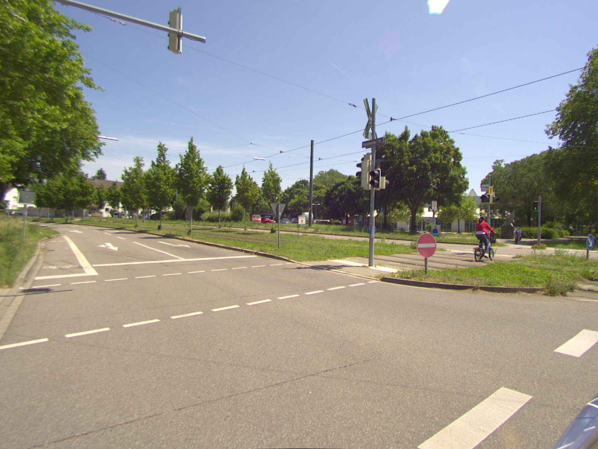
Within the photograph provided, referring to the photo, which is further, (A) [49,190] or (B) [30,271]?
(A) [49,190]

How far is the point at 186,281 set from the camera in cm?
878

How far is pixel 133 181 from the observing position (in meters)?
36.8

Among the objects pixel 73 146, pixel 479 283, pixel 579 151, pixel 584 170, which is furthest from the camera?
pixel 73 146

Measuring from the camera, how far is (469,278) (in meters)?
9.01

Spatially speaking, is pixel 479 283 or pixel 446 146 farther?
pixel 446 146

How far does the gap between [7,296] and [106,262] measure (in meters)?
5.92

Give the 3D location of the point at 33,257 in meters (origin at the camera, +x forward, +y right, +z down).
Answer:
(12.88, -9.14, 1.09)

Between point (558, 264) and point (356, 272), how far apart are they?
8.03 metres

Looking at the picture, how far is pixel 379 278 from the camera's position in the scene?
31.0ft

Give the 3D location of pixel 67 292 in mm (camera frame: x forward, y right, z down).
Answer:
(7408, -4594, 1305)

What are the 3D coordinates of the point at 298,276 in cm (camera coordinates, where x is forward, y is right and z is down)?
(958, -2, 130)

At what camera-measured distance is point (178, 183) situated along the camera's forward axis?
85.6 feet

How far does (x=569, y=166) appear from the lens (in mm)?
34238

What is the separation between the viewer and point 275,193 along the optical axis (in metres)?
36.0

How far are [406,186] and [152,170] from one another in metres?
29.6

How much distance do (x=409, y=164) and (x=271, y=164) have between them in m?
16.0

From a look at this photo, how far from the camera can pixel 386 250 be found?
17872 mm

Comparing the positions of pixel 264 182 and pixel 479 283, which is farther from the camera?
pixel 264 182

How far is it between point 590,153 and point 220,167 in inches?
1466

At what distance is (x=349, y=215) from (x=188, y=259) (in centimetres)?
6016

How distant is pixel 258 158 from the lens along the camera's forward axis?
43365 mm

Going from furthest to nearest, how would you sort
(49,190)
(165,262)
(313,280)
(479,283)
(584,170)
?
(49,190) → (584,170) → (165,262) → (313,280) → (479,283)
